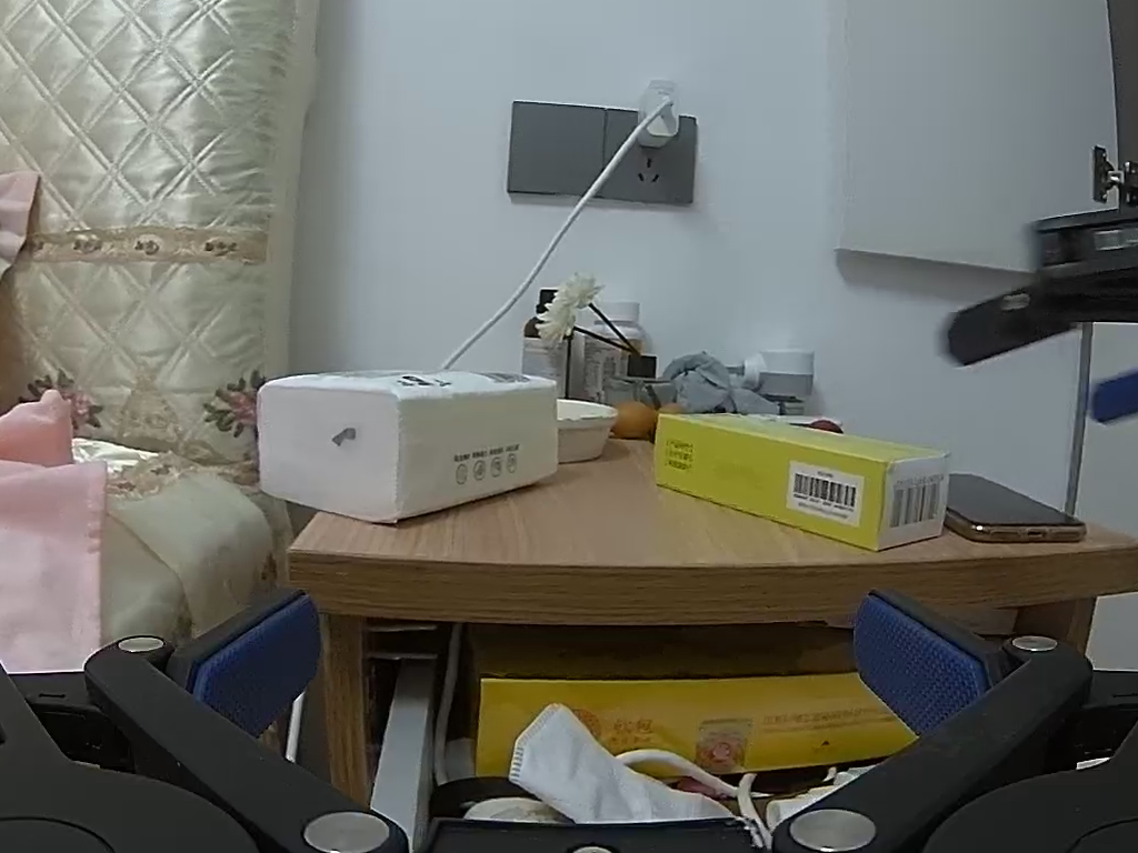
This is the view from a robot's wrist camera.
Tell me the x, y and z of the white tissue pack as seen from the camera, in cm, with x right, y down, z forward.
(-7.7, 2.1, 33.1)

